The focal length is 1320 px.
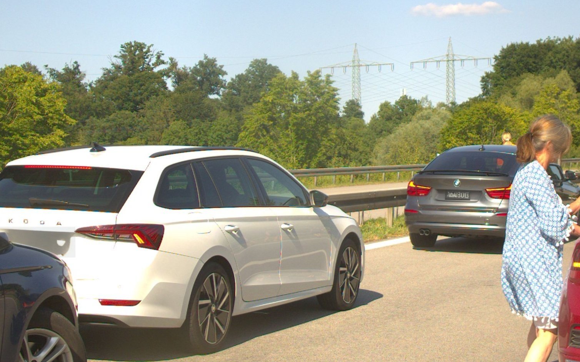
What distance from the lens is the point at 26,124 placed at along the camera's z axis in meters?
47.0

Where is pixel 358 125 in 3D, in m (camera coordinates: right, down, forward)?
(3.99, -3.23, 77.13)

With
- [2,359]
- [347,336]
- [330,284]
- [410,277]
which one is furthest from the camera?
[410,277]

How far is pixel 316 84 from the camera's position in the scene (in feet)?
256

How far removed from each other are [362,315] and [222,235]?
9.33 ft

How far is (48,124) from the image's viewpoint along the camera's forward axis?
48172 millimetres

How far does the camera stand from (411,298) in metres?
12.8

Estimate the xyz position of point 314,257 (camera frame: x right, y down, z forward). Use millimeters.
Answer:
(198, 623, 10797)

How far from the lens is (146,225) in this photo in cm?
865

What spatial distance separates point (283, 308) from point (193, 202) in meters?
1.47

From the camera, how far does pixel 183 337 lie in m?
9.00

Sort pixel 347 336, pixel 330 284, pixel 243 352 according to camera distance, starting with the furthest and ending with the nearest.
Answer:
pixel 330 284 > pixel 347 336 > pixel 243 352

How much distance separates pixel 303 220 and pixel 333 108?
214 feet

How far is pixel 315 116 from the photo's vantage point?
74.9 metres

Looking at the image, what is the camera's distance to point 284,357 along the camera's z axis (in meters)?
9.34

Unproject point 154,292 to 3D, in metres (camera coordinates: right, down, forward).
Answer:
(-0.88, 0.72, 8.59)

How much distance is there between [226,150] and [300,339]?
5.19 feet

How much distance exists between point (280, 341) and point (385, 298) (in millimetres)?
3041

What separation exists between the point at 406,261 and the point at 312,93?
5888 cm

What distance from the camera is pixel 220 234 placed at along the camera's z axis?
30.5ft

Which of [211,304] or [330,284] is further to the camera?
[330,284]

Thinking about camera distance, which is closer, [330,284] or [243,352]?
[243,352]

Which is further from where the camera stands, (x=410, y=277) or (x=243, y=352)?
(x=410, y=277)
